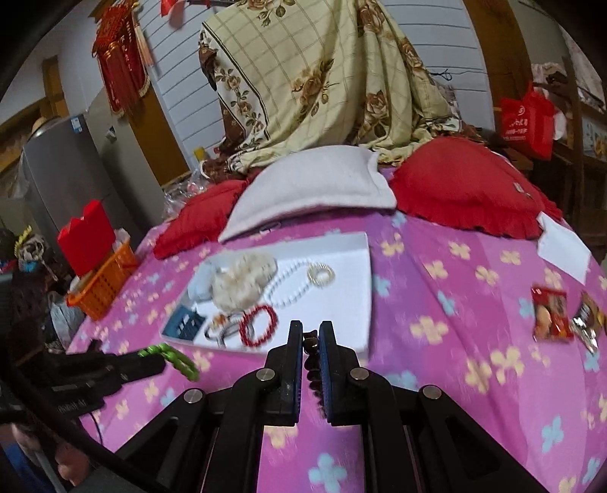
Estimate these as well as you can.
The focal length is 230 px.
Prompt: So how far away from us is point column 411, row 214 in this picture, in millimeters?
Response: The camera sees point column 411, row 214 at a depth of 414 millimeters.

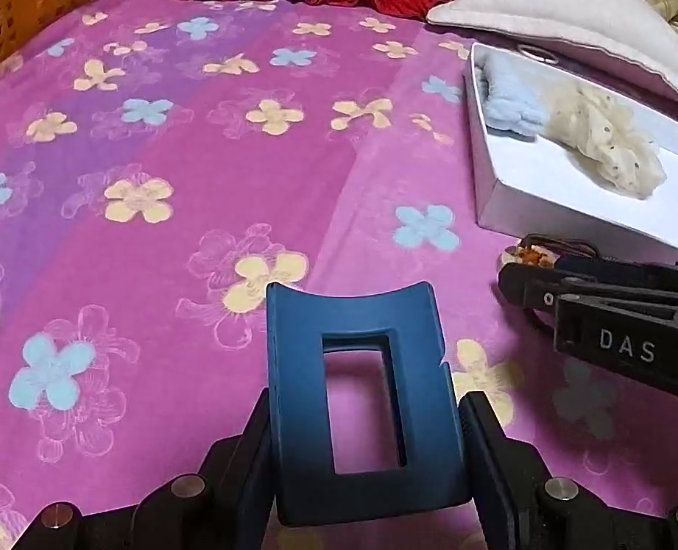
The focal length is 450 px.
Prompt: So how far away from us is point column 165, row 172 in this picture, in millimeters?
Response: The camera sees point column 165, row 172 at a depth of 237 millimeters.

